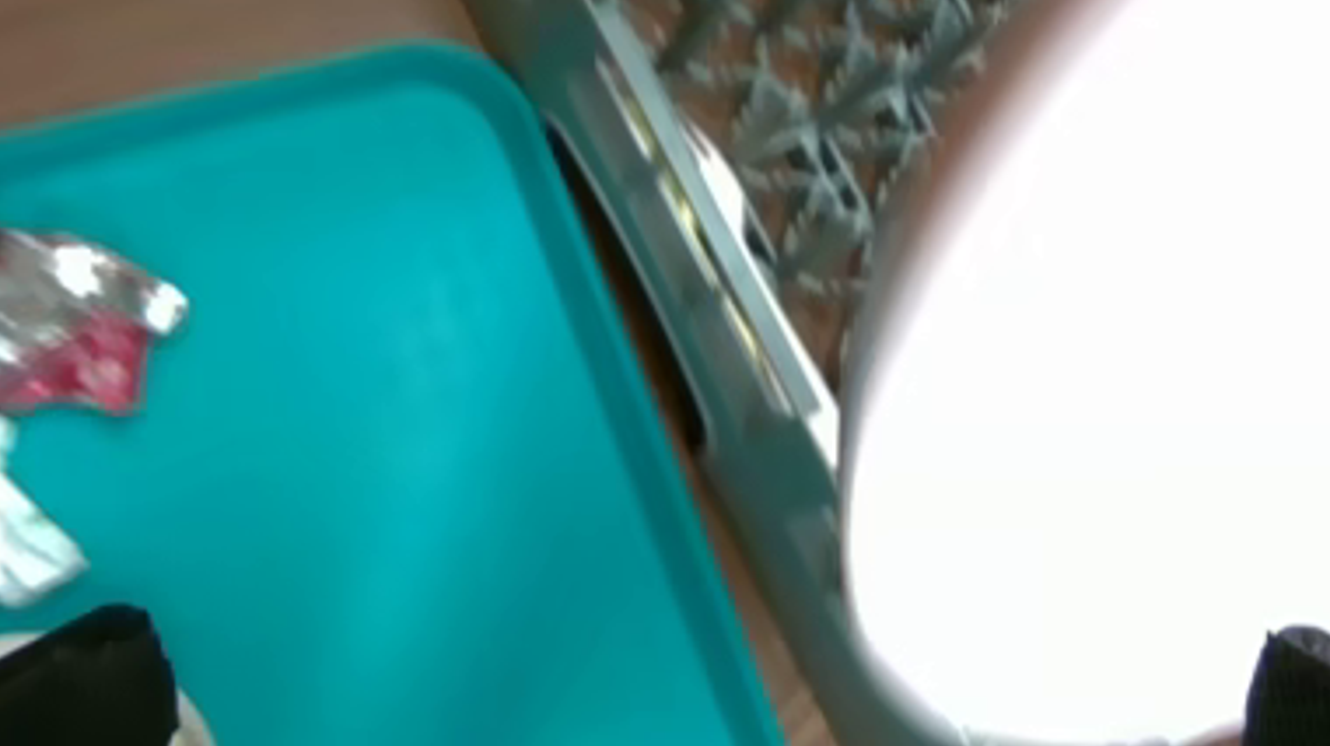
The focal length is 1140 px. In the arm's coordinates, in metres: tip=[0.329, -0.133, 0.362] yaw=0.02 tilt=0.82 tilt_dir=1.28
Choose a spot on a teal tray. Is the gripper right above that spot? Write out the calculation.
Teal tray: at (383, 502)
Spot straight below the gripper: (405, 635)
Offset right in the picture ~ -0.012 m
Offset up in the picture ~ 0.048 m
Picture right, in the arm's axes = (cos(yaw), sin(yaw)) = (cos(0.02), sin(0.02)) = (1.000, 0.020)
Picture up, in the arm's axes = (-sin(yaw), cos(yaw)) = (-0.020, 1.000)
Move = offset right * picture right + offset up * picture up = -0.012 * (1.000, 0.020) + 0.048 * (-0.020, 1.000) = (-0.013, 0.048) m
Goal = tip + move = (0.329, -0.133) + (-0.013, 0.048) = (0.316, -0.085) m
Distance to move = sqrt((-0.013)**2 + 0.048**2) = 0.050 m
Lined up (within 0.02 m)? 0.050 >= 0.02, so no
